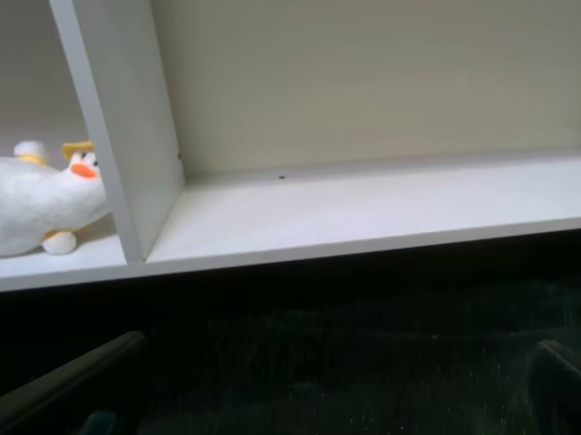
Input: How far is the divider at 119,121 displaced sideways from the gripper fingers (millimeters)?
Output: Left: 158 millimeters
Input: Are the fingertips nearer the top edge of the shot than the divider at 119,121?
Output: No
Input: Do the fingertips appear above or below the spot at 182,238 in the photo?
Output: Below
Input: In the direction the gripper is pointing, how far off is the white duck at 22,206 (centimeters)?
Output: Approx. 17.8 centimeters
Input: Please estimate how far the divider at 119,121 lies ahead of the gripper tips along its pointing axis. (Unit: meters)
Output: Approx. 0.198 meters
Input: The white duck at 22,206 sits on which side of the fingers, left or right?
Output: Left
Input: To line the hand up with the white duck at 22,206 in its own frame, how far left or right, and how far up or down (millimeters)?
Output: Left: 234 millimeters, down: 51 millimeters
